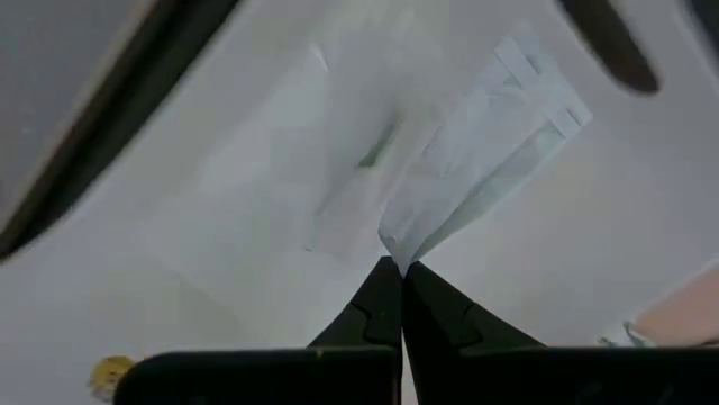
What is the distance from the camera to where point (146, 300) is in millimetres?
183

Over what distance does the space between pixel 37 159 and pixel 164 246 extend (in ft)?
0.206

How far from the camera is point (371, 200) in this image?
166mm

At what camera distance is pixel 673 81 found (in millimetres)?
152

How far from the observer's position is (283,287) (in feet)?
0.604

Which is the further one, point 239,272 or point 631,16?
point 239,272

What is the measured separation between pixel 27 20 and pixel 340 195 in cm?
13.6

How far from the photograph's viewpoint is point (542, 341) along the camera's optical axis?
20.4 centimetres

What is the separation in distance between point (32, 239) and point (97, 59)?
0.307 feet

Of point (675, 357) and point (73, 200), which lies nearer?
point (675, 357)

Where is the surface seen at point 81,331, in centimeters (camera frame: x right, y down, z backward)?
(-14.9, 6.7, -19.1)

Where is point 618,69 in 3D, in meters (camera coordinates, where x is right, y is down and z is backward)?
(0.106, -0.056, -0.148)

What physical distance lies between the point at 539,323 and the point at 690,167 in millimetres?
104

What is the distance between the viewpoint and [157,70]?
0.140 metres

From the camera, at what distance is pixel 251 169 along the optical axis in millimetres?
159

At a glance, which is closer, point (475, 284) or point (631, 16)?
point (631, 16)

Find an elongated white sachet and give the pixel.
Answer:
(482, 146)

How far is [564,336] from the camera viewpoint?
203mm
